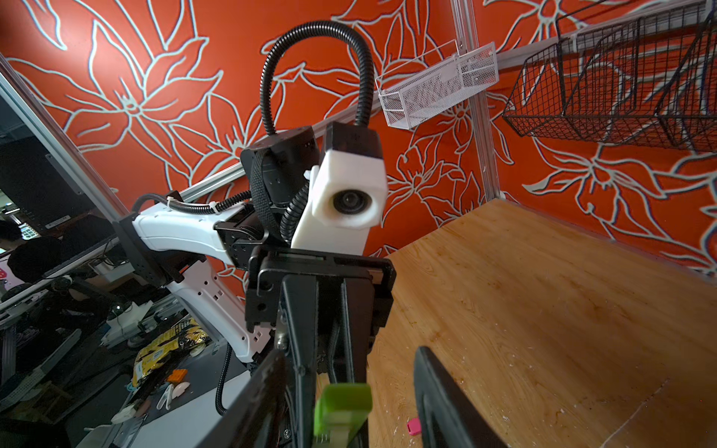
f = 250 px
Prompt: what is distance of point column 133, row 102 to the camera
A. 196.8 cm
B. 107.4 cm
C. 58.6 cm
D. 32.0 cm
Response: C.

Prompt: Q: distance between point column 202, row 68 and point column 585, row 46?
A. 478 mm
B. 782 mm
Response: B.

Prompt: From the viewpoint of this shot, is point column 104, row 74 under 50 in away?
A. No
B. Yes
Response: B.

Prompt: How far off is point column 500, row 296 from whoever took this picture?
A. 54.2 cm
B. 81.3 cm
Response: A.

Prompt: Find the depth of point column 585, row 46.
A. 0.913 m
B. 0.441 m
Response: B.

